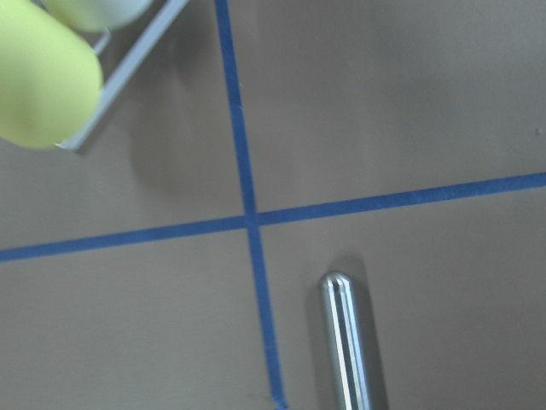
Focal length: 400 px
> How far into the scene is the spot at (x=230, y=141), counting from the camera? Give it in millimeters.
297 millimeters
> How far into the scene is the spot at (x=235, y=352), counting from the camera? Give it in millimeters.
292 millimeters
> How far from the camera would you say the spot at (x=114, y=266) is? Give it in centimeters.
30.6 centimeters
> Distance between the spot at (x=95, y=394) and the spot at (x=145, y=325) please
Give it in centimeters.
6.7 centimeters
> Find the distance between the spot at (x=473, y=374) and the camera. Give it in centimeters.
27.0 centimeters
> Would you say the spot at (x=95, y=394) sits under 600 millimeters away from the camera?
yes
